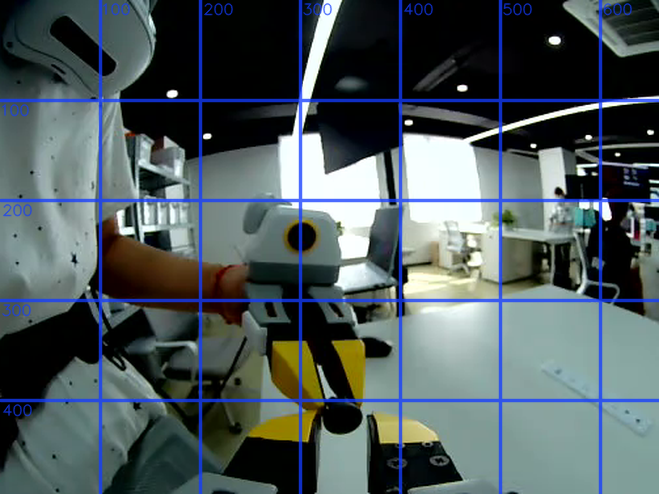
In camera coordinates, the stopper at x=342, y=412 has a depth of 11.3 cm.
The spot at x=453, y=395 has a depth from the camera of 42.3 cm.
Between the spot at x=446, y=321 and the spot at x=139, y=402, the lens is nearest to the spot at x=139, y=402.
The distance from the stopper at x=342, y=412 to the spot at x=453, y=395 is 42.8 cm.
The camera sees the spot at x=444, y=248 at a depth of 474.7 cm.
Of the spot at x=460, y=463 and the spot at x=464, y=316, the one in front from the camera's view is the spot at x=460, y=463.
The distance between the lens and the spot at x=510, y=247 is 352.2 cm.
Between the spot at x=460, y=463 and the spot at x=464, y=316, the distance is 57.9 cm.
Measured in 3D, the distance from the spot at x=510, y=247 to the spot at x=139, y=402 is 439.3 cm.
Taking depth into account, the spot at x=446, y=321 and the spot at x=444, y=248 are 434.5 cm apart.
